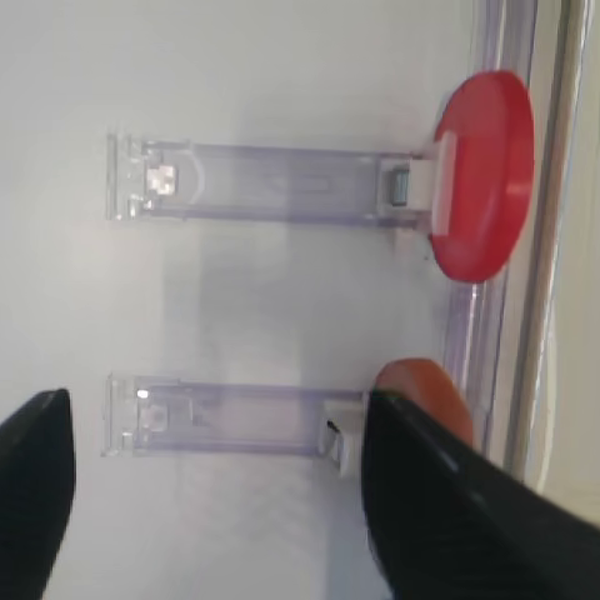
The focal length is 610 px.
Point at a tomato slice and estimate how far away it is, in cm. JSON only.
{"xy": [485, 175], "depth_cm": 22.6}
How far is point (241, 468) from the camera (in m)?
0.31
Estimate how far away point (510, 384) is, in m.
0.30
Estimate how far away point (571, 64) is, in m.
0.28
